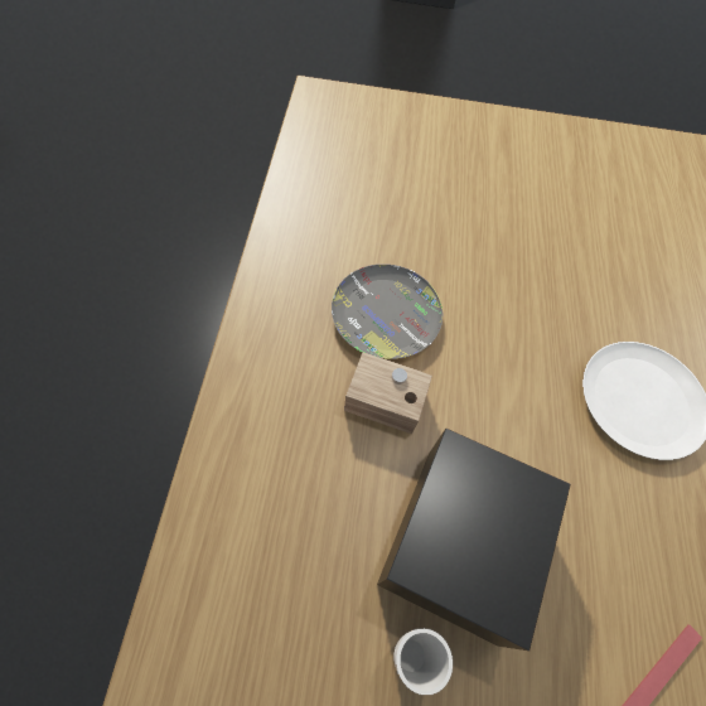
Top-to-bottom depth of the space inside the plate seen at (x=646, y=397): 10 mm
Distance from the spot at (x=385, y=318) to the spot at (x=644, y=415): 334 mm
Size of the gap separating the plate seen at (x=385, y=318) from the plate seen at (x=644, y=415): 182 mm
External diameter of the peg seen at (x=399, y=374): 17 mm
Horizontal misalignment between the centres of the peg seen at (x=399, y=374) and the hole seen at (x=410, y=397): 27 mm
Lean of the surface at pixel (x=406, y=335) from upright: 90 degrees
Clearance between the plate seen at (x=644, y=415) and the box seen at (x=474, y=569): 118 mm
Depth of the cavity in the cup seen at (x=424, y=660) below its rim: 67 mm
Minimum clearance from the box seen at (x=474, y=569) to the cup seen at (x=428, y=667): 19 mm
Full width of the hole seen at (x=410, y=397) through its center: 14 mm
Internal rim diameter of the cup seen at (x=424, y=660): 41 mm
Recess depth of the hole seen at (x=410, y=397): 20 mm
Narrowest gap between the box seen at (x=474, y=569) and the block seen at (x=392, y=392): 28 mm
